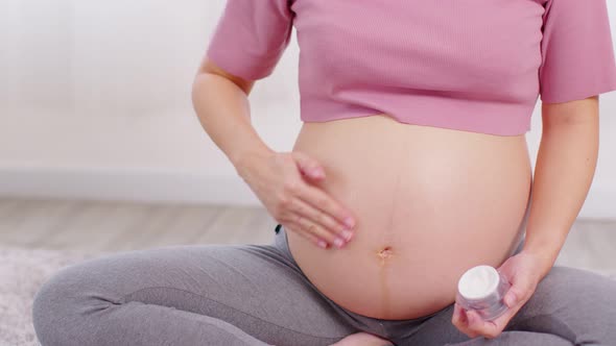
1. Planning a pinch grasp on the plastic container: how wide is it?
A) 2 centimeters B) 1 centimeter C) 3 centimeters D) 6 centimeters
D
2. What's the depth to the plastic container?
A) 156 centimeters B) 569 centimeters C) 298 centimeters D) 82 centimeters
A
